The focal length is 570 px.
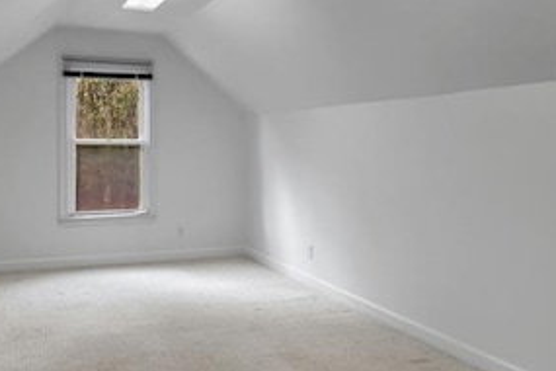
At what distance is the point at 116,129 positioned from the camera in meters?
5.75

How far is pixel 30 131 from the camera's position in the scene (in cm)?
531

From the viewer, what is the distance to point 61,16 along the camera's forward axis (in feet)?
15.4

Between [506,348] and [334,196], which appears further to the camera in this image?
[334,196]

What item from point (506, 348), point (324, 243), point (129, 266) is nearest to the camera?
point (506, 348)

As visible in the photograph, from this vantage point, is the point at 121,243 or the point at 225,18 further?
the point at 121,243

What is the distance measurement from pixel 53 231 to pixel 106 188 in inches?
26.0

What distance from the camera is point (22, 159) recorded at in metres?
5.30

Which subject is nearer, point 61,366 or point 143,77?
point 61,366

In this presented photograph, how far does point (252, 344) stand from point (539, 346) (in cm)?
160

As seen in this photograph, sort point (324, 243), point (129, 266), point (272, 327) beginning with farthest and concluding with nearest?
1. point (129, 266)
2. point (324, 243)
3. point (272, 327)

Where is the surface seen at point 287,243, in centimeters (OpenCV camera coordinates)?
(8, 53, 537)

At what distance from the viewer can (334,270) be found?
4609mm

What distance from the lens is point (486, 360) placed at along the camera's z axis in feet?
10.5

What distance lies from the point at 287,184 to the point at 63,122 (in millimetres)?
2269

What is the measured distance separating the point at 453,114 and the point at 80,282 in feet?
11.3

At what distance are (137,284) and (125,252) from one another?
35.9 inches

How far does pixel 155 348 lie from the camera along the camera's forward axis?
11.3 ft

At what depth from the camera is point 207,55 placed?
17.1ft

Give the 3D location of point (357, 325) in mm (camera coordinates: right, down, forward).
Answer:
(537, 951, 3966)

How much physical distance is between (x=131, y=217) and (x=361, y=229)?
8.58 ft

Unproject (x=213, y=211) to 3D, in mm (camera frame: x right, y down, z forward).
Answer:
(-707, 278, 6111)

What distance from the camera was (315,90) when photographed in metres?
4.42
